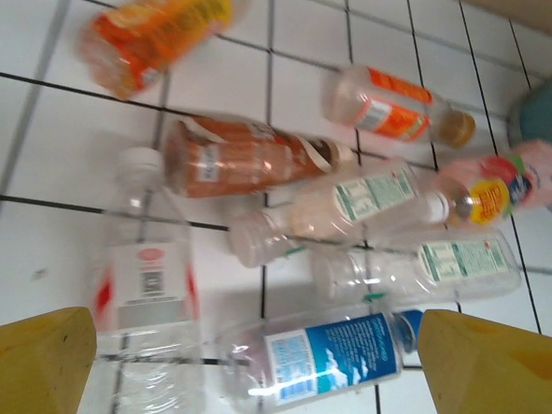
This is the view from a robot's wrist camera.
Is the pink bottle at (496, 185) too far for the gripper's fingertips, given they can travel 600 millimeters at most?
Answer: no
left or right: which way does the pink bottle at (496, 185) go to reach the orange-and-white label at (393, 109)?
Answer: left
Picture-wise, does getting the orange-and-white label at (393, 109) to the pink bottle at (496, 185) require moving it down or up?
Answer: down
